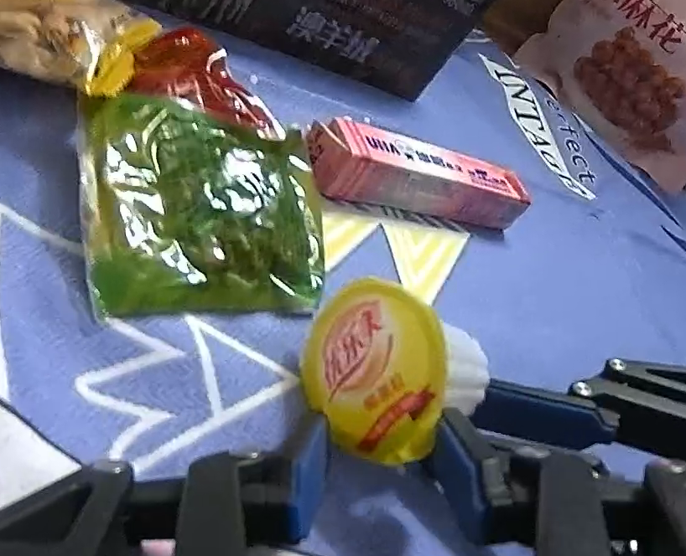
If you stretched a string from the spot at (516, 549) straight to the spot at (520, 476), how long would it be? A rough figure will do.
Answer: About 97 mm
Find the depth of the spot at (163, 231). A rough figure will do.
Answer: About 163 mm
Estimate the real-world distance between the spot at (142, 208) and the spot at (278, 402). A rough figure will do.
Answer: About 63 mm
